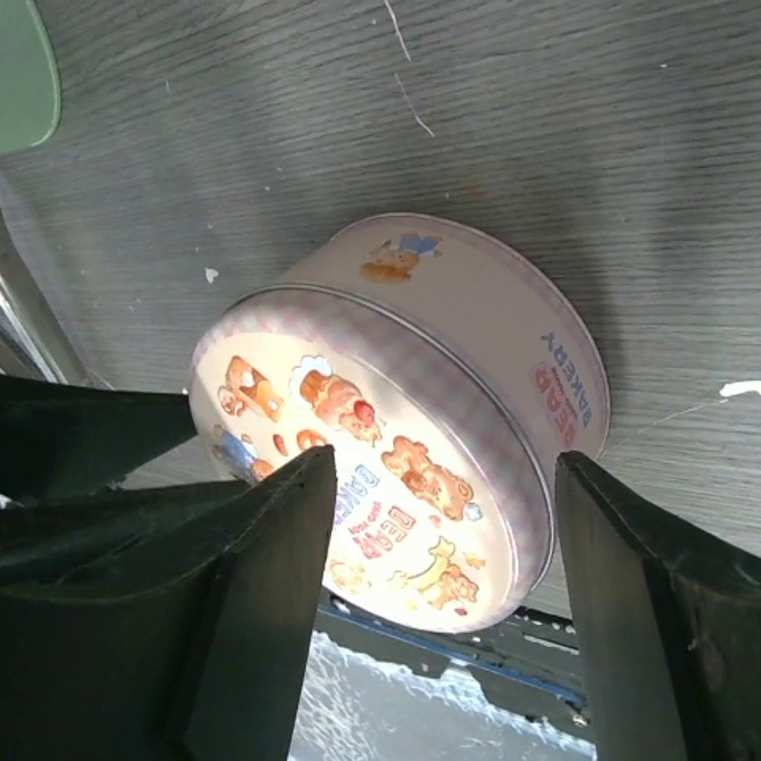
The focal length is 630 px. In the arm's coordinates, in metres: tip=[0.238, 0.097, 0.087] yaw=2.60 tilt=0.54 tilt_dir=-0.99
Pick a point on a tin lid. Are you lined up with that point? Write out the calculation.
Tin lid: pixel (441, 538)
Spot straight below the gripper: (465, 434)
Offset right in the picture ≈ -0.008 m
Offset up in the picture ≈ -0.045 m
Picture right, in the arm's axes = (cos(yaw), sin(yaw)) = (cos(2.60), sin(2.60)) = (-0.857, 0.516)
Picture up, in the arm's axes = (-sin(yaw), cos(yaw)) = (-0.516, -0.857)
Move = offset right · picture right + offset up · picture up = -0.008 · (-0.857, 0.516) + (-0.045) · (-0.516, -0.857) = (0.030, 0.034) m
Goal = tip + move = (0.238, 0.097) + (0.030, 0.034) = (0.268, 0.131) m
Length of the move = √(0.030² + 0.034²) = 0.045 m
Lined up (within 0.02 m)? 0.045 ≥ 0.02, so no
